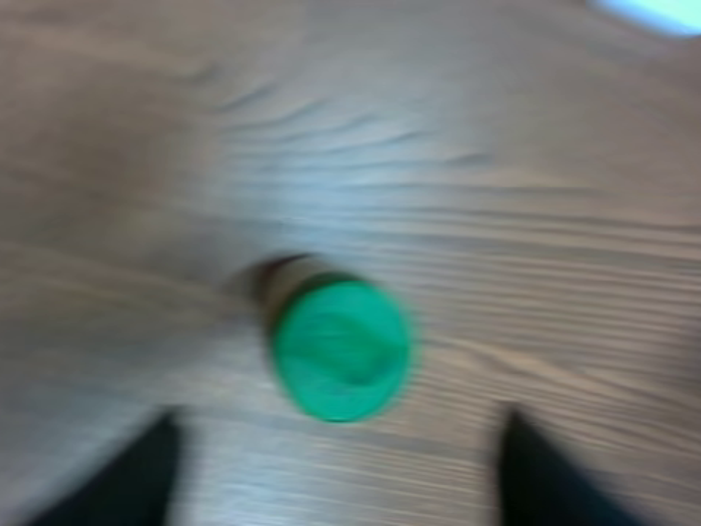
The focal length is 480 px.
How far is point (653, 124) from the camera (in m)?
0.321
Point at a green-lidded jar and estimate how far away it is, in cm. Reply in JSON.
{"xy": [339, 330], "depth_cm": 20.9}
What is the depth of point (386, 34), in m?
0.279
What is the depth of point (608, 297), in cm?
33.2
